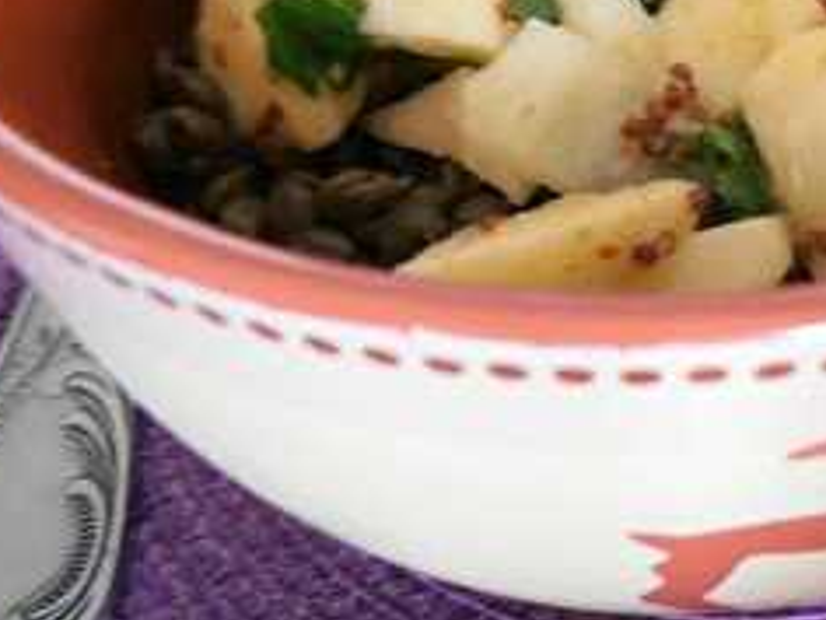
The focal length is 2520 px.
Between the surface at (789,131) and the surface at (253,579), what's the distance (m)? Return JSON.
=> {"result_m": 0.070}
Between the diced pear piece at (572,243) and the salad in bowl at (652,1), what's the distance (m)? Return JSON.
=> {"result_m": 0.054}
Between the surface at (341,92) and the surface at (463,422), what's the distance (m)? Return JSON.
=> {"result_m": 0.075}
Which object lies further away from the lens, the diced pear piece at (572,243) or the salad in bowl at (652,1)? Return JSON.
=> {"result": "salad in bowl"}
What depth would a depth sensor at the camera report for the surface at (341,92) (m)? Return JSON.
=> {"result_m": 0.268}
